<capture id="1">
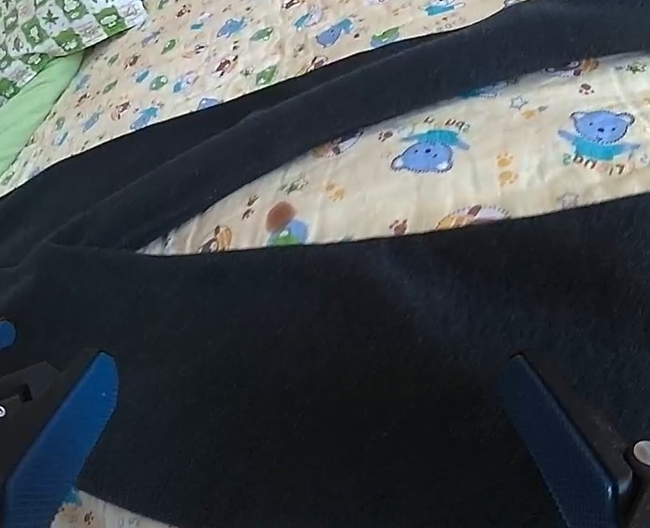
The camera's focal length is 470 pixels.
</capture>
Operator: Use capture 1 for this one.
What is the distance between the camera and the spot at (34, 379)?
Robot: Around 13.7 cm
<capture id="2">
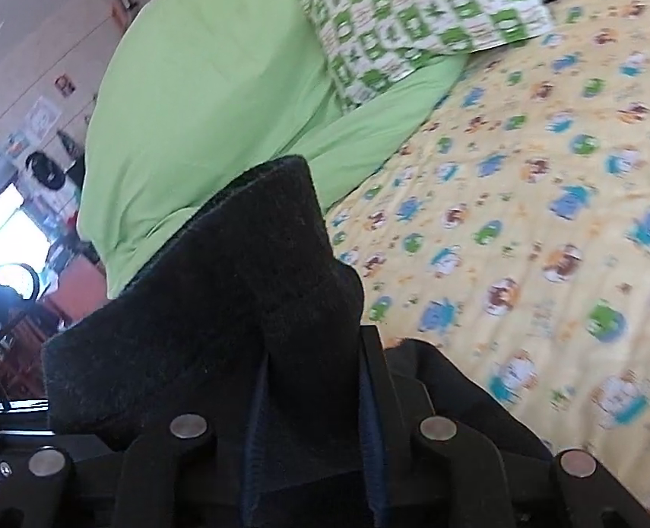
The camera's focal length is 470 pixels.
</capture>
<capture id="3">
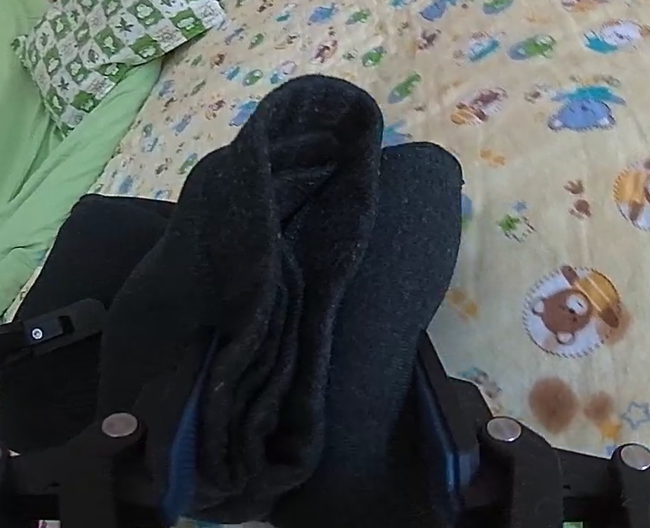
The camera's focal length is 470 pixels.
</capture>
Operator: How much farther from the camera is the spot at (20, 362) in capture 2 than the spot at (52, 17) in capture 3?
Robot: 319.6 cm
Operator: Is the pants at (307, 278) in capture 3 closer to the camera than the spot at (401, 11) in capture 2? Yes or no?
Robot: Yes
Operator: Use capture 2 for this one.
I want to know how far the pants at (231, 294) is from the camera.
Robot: Around 10.1 cm
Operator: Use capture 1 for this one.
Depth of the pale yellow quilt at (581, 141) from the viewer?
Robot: Around 17.6 cm
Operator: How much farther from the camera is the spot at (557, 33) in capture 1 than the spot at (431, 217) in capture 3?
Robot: 7.9 cm
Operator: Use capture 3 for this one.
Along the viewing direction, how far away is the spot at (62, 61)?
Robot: Around 63.0 cm
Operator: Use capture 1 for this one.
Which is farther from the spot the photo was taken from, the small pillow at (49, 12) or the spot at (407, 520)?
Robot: The small pillow at (49, 12)
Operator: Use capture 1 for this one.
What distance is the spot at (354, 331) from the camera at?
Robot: Around 17.3 cm
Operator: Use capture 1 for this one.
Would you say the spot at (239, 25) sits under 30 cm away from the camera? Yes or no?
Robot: No
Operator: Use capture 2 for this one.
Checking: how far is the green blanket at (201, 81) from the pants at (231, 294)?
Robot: Around 75.8 cm
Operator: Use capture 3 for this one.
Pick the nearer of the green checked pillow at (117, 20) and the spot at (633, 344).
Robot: The spot at (633, 344)
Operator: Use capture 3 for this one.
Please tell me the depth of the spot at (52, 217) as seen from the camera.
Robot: Around 61.0 cm
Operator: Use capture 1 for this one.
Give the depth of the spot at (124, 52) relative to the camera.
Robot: Around 58.2 cm
